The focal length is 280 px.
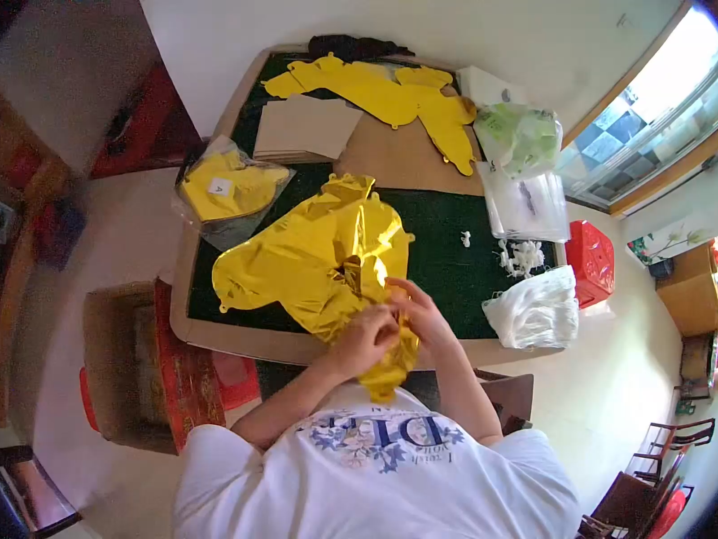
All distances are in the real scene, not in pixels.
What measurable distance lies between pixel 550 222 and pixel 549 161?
0.558 feet

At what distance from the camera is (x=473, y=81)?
0.696 metres

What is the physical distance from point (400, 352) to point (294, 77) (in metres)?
0.756

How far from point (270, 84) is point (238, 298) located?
60.1 centimetres

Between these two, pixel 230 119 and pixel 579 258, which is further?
pixel 579 258

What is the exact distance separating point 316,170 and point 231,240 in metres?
0.232

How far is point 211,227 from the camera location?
0.500 meters

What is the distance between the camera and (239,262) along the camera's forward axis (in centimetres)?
44.8

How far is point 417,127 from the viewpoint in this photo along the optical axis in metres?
0.635

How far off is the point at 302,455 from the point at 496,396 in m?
0.840

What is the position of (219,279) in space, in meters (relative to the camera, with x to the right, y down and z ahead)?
(-0.243, 0.018, 0.436)

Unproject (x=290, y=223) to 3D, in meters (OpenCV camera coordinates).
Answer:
(-0.129, -0.085, 0.502)

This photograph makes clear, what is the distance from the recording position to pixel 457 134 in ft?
2.109

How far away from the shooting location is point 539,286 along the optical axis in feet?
1.698

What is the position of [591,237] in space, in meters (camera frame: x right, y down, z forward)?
(1.082, -0.146, 0.935)

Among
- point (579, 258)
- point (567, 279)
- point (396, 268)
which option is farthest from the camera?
point (579, 258)

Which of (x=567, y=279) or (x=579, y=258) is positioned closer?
(x=567, y=279)

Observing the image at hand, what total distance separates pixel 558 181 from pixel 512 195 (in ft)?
0.700

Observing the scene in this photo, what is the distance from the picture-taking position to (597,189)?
173.5 cm

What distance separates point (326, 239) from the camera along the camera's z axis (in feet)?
1.569

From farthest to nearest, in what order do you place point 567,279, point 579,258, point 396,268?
point 579,258, point 567,279, point 396,268

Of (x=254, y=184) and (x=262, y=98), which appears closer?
(x=254, y=184)

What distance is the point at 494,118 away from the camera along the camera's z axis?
24.49 inches
